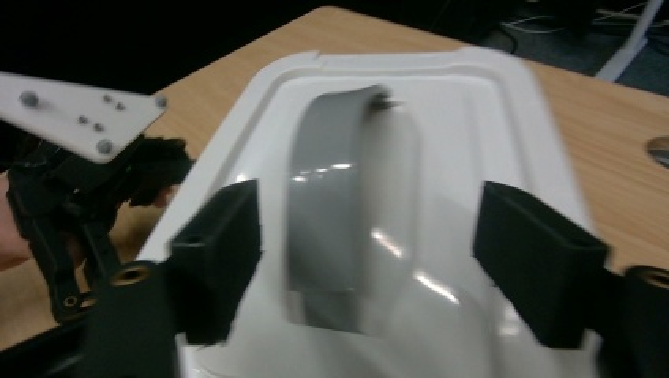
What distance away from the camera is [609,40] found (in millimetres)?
1573

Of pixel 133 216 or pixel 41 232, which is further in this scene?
pixel 133 216

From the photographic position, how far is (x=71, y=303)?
17.4cm

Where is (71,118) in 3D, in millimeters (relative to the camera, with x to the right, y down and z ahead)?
(-129, -34, 168)

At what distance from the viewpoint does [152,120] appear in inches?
7.71

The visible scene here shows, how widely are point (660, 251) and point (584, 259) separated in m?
0.262

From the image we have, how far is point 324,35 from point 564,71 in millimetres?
341

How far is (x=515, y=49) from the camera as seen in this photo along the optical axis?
5.306 ft

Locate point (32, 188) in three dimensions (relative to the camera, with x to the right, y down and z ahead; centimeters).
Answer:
(-16.3, 0.0, 18.4)

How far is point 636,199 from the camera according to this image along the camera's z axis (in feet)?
0.916

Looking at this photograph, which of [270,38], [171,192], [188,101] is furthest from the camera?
[270,38]

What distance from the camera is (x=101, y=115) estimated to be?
178mm

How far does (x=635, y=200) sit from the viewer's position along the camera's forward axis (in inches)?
10.95

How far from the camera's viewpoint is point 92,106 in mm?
178

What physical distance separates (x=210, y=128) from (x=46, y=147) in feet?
0.788

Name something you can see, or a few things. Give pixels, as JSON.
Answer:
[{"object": "handle", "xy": [340, 213]}]

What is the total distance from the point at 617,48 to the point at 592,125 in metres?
1.655

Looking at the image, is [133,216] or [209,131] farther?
[209,131]
